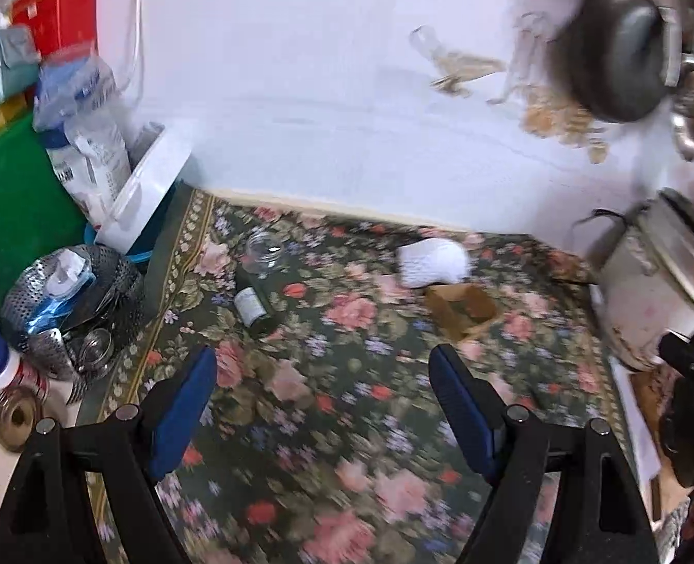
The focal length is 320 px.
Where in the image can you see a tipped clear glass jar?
(264, 256)

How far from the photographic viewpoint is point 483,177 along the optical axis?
0.433 metres

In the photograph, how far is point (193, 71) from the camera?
321mm

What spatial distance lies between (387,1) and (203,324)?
0.449 metres

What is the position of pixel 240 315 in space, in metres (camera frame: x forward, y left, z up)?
(0.371, 0.130, -0.041)

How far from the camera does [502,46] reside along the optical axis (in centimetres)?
28.4

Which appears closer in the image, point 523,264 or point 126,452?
point 126,452

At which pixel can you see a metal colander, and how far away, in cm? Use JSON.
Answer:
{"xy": [80, 304], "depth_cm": 26.1}

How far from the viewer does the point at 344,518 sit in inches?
9.40

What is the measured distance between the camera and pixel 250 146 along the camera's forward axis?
0.412 meters

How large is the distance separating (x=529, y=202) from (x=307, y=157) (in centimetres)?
36.7

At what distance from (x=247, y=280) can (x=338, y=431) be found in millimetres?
226

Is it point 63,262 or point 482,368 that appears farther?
point 482,368

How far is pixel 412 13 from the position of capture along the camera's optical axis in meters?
0.269

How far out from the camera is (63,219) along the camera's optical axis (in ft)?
0.951

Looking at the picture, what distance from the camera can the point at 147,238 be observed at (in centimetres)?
35.2

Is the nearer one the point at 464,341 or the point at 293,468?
the point at 293,468

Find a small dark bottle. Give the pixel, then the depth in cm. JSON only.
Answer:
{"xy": [253, 309], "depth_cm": 33.3}

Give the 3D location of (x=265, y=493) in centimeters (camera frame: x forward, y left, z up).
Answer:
(24.3, 7.1, -20.0)

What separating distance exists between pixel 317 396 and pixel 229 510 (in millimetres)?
154
